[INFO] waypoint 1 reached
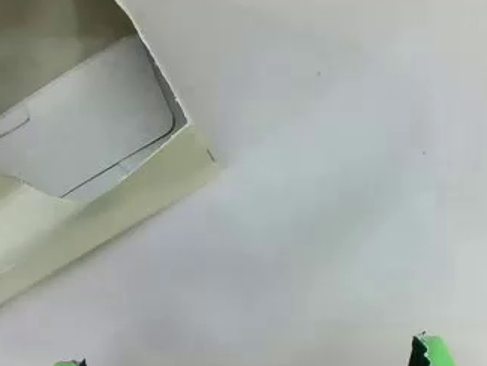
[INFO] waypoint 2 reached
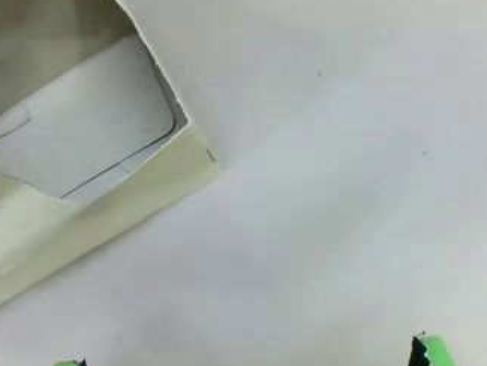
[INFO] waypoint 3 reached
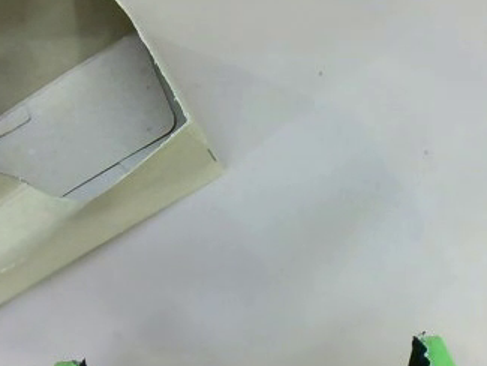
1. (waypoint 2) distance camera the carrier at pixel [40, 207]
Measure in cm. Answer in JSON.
{"estimate_cm": 16}
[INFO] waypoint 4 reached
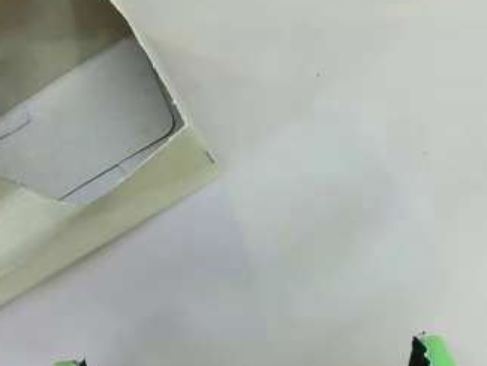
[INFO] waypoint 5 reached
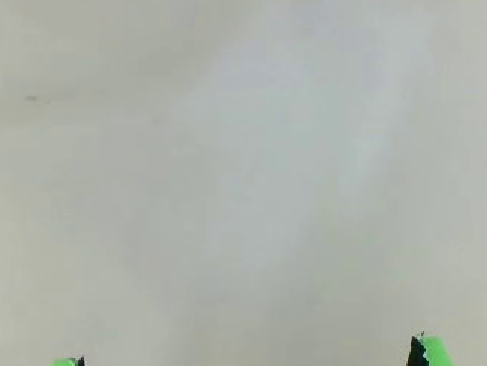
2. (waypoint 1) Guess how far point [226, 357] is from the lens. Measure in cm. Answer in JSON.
{"estimate_cm": 23}
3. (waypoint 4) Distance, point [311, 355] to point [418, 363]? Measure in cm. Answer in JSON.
{"estimate_cm": 11}
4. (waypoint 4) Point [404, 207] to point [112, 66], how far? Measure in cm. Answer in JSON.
{"estimate_cm": 15}
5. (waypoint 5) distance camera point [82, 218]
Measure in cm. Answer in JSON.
{"estimate_cm": 35}
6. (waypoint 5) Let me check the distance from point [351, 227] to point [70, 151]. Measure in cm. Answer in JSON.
{"estimate_cm": 19}
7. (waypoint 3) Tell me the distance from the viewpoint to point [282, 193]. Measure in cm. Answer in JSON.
{"estimate_cm": 24}
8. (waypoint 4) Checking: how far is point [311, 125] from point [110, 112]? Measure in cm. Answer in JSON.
{"estimate_cm": 9}
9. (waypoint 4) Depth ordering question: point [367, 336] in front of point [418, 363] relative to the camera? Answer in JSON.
{"estimate": false}
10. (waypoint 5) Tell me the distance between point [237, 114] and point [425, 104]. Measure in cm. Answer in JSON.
{"estimate_cm": 12}
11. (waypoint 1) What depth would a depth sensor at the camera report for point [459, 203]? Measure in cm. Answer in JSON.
{"estimate_cm": 23}
